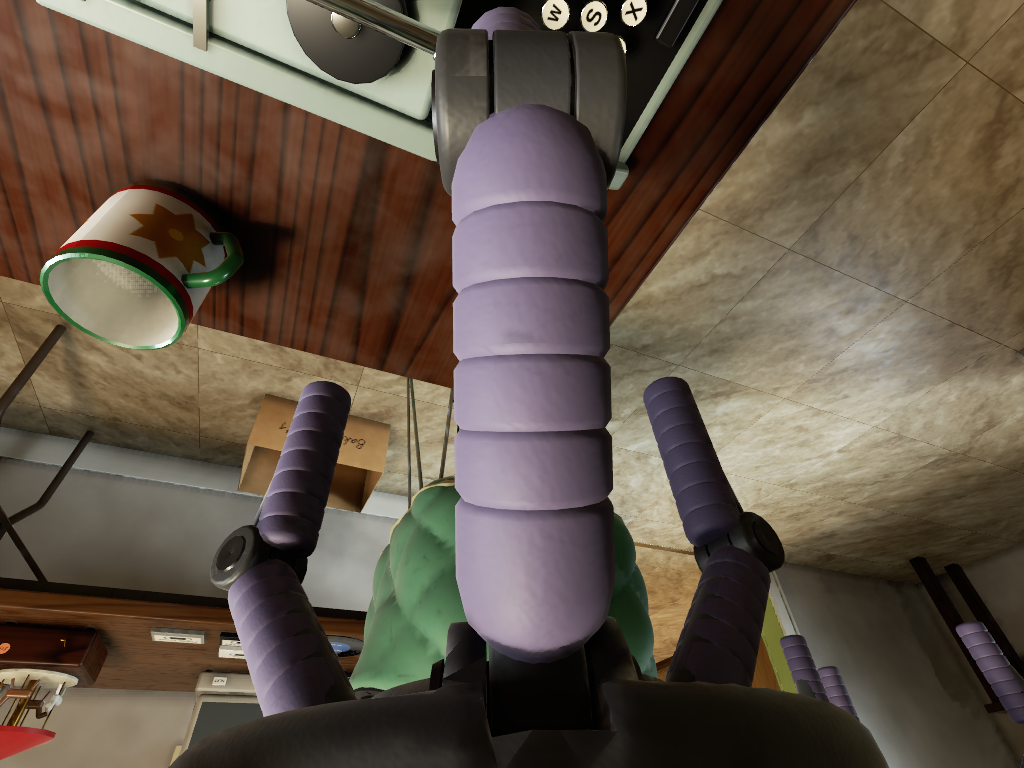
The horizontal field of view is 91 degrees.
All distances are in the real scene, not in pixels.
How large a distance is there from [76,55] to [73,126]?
49 millimetres

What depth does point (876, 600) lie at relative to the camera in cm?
302.4

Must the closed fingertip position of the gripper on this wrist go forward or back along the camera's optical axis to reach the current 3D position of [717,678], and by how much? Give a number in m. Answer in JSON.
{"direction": "back", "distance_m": 0.044}

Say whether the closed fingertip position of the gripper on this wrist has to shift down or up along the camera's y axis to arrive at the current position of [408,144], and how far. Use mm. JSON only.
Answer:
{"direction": "up", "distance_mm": 103}

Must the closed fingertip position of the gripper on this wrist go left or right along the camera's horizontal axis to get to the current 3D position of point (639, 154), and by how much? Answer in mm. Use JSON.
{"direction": "right", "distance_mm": 95}

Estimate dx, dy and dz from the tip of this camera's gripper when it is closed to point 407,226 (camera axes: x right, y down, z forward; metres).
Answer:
(-0.080, -0.107, 0.269)

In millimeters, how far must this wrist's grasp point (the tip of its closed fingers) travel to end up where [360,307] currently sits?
357

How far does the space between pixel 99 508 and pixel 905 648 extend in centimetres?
395.0

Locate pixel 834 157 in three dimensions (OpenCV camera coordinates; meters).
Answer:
(0.736, -0.517, 1.152)

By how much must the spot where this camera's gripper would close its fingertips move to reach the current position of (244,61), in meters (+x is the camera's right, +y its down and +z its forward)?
(-0.117, -0.126, 0.096)

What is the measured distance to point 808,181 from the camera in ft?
3.91

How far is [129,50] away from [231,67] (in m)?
0.14

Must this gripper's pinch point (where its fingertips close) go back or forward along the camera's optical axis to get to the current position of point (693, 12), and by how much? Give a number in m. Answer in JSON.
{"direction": "forward", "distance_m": 0.154}

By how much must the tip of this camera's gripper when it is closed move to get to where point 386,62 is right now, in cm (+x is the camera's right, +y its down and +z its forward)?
(-5.2, -12.2, 9.0)

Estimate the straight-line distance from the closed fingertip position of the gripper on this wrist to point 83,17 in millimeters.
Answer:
237

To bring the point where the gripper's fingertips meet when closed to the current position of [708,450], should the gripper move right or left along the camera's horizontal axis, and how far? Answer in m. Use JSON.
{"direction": "right", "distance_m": 0.054}

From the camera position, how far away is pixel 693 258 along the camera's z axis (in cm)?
133.8

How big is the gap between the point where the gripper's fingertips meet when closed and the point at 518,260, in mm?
91

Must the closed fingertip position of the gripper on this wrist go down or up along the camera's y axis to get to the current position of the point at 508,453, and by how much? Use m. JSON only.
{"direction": "down", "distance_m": 0.023}

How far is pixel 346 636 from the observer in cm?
115.5
